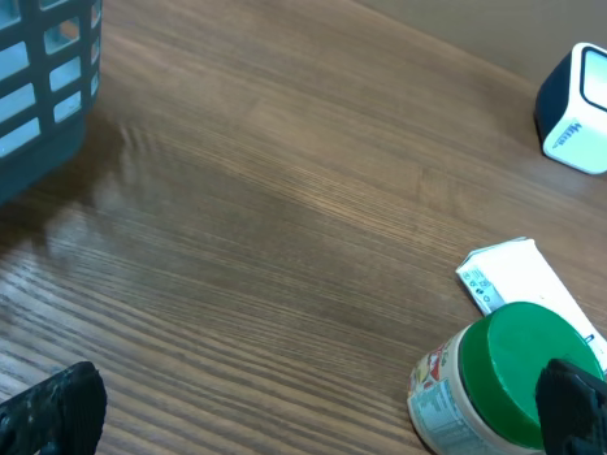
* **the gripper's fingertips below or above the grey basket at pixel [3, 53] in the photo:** Below
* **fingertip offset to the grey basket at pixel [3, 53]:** Left 0.134 m, up 0.063 m, forward 0.120 m
